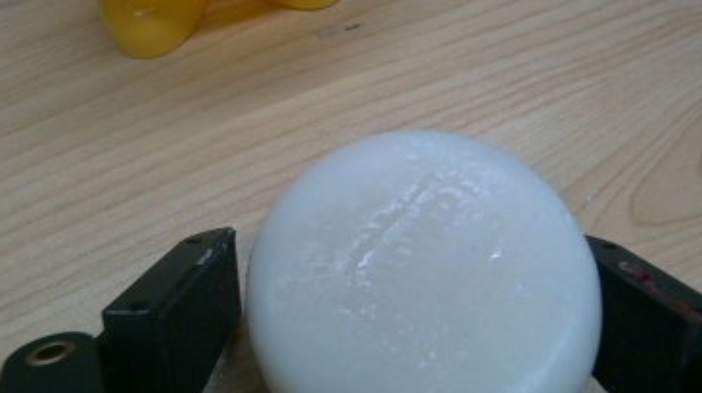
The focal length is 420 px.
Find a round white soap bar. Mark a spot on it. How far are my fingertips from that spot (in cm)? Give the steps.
Where the fingertips would meet: pixel (388, 258), depth ≈ 11.4 cm
Round white soap bar: pixel (424, 301), depth ≈ 6.6 cm
Ahead = object depth - fingertip depth = 6.6 - 11.4 = -4.8 cm
Right of the fingertips ≈ 0.2 cm
Down from the fingertips ≈ 0.4 cm
Straight-line distance = √(ahead² + right² + down²) = √((-4.8)² + 0.2² + 0.4²) = 4.8 cm
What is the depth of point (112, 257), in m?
0.112
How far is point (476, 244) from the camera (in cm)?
6.9
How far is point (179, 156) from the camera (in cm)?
12.7
